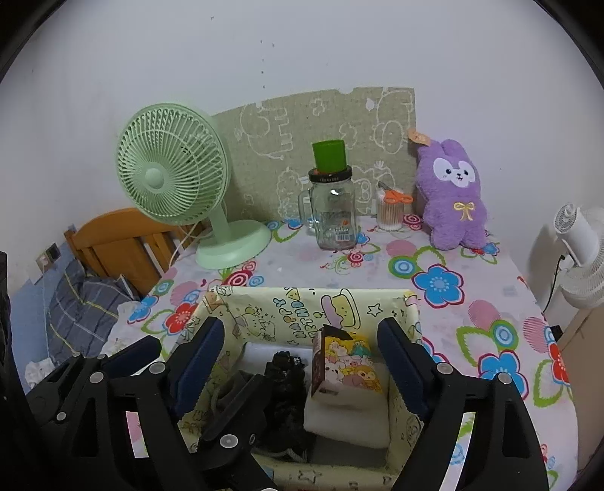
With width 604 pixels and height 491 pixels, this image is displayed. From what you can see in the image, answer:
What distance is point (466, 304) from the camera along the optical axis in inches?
10.00

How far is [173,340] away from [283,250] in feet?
0.843

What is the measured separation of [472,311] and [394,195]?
0.237 metres

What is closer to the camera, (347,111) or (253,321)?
(253,321)

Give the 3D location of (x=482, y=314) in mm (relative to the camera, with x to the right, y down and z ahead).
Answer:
(243, 74, 234)

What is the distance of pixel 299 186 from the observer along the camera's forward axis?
503mm

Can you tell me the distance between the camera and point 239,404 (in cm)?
8.2

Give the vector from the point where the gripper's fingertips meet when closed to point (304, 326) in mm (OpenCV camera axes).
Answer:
(3, 30, 90)

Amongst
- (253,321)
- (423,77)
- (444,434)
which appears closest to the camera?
(444,434)

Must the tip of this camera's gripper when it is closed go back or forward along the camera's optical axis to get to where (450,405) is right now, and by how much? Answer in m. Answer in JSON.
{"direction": "back", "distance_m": 0.079}

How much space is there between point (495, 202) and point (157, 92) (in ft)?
2.883

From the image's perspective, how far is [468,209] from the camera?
317 millimetres

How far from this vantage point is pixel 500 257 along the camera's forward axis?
0.305 meters

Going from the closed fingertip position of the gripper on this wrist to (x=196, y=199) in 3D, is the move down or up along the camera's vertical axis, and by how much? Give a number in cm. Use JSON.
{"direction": "up", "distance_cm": 12.6}

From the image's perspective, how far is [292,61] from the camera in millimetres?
335

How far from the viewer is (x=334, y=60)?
0.323 m

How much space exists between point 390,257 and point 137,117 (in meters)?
0.463

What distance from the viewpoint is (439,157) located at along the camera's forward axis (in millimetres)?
343

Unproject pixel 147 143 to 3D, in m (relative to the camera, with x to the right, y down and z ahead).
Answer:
(-0.222, -0.167, 0.253)

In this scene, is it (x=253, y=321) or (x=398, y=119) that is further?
(x=398, y=119)

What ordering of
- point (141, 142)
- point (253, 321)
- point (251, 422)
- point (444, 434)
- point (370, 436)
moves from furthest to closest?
point (141, 142), point (253, 321), point (370, 436), point (251, 422), point (444, 434)

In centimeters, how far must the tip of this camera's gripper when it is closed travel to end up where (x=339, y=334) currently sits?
8.3

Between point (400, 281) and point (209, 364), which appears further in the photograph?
point (400, 281)

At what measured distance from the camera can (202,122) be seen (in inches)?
10.05

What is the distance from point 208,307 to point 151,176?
0.221 meters

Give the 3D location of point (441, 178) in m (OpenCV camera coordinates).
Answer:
(0.249, -0.140, 0.336)

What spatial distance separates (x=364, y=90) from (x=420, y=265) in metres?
0.343
